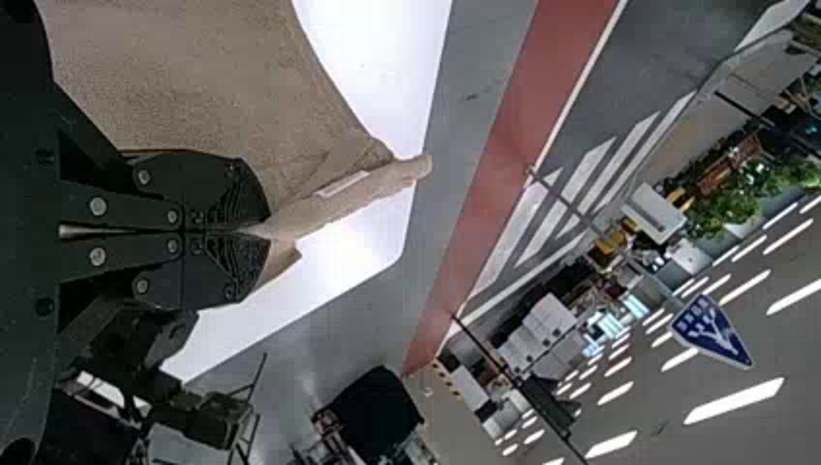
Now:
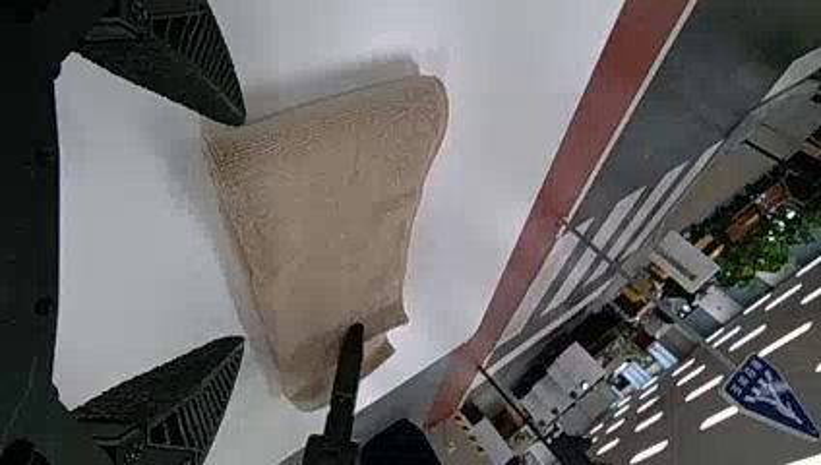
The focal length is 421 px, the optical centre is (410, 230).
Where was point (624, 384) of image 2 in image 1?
[599, 334]
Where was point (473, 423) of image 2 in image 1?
[450, 370]
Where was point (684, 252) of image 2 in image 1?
[655, 205]
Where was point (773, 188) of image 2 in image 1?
[745, 142]
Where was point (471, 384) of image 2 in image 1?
[447, 333]
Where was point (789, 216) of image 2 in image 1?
[758, 169]
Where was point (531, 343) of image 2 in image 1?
[506, 295]
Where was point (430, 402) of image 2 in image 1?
[406, 349]
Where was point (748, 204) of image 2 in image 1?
[721, 158]
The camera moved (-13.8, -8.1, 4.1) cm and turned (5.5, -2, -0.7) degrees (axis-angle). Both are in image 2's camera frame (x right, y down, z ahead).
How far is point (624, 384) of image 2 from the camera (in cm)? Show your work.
Match in image 1: (599, 334)
Lens distortion: small
Corrected for the turn = (599, 334) rotated by (-5.5, 2, 0.7) degrees = (621, 383)
Shift in x = 621 - 624 = -3 px, too small to triangulate
Estimated depth ~ 936.0 cm
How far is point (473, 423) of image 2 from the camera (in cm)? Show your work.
Match in image 1: (450, 370)
Lens distortion: small
Corrected for the turn = (450, 370) rotated by (-5.5, 2, 0.7) degrees = (465, 418)
Shift in x = 465 - 473 = -8 px, too small to triangulate
Estimated depth ~ 698.1 cm
